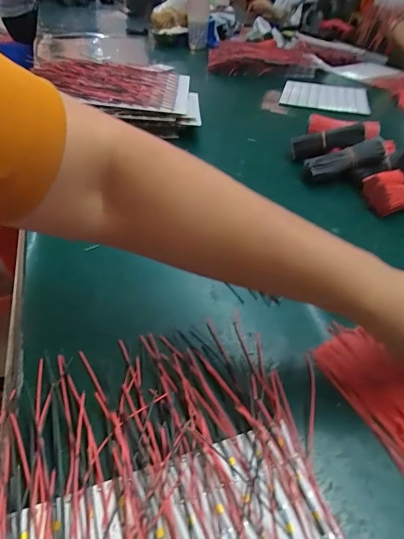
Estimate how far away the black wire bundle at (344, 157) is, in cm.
55.6
